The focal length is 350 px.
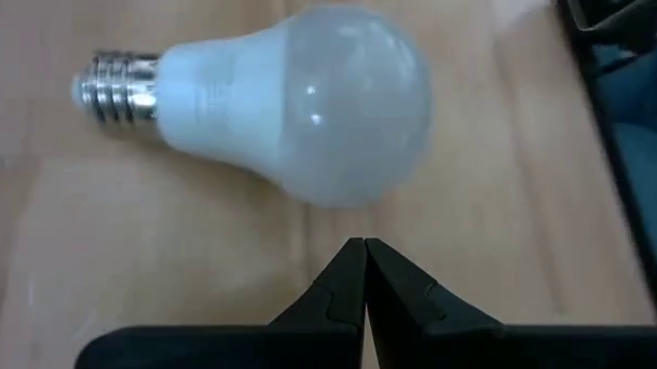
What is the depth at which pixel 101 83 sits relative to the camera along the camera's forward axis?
0.094m

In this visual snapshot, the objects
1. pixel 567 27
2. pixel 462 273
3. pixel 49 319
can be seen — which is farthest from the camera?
pixel 567 27

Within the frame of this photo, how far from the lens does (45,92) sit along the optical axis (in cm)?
10.4

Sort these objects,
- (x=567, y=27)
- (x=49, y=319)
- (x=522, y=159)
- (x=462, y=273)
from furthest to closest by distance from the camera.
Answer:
(x=567, y=27) → (x=522, y=159) → (x=462, y=273) → (x=49, y=319)

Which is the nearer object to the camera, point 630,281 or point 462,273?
point 462,273

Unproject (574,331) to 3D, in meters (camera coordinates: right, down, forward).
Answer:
(0.025, 0.015, 0.034)

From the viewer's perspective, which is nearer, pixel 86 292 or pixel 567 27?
pixel 86 292

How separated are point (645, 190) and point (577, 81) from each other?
3.08 inches

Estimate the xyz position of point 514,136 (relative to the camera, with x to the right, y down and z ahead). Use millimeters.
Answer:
(96, -25, 180)

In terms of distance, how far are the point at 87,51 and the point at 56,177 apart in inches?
1.68

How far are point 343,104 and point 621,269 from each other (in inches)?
7.64

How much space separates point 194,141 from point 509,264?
141 millimetres

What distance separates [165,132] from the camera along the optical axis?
0.096 metres

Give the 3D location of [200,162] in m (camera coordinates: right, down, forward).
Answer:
(-0.042, -0.007, 0.115)

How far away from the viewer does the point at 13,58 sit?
0.104 meters

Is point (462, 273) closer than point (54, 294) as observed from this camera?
No

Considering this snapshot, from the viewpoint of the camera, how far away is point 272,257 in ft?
0.383

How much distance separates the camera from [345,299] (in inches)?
2.58

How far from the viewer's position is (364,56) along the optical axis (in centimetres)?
9.6

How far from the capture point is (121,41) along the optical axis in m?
0.117

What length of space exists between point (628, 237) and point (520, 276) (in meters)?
0.094

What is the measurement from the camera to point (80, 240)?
97 millimetres

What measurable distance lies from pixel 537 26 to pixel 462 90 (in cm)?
9.3
